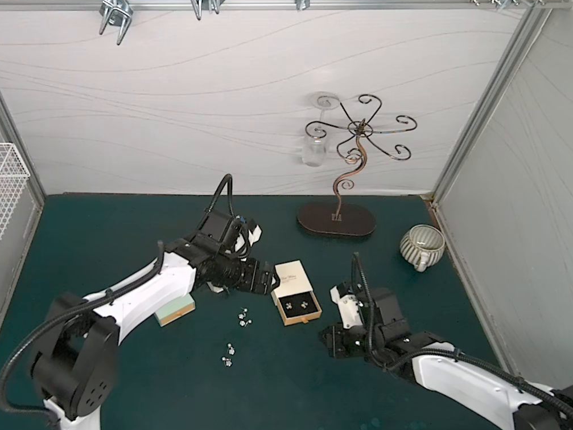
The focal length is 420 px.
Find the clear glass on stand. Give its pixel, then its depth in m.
(313, 150), 1.063 m
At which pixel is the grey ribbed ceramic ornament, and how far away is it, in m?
(423, 244), 1.113 m
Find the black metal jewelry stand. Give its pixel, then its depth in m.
(336, 218), 1.172 m
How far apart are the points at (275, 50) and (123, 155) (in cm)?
51.1
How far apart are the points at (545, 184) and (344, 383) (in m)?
0.59
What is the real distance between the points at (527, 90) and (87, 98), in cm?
102.4
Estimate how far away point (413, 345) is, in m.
0.65
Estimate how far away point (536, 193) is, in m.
0.89
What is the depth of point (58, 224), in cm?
117.4
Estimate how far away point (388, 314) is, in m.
0.70
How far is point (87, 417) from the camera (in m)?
0.51
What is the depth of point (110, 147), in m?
1.16
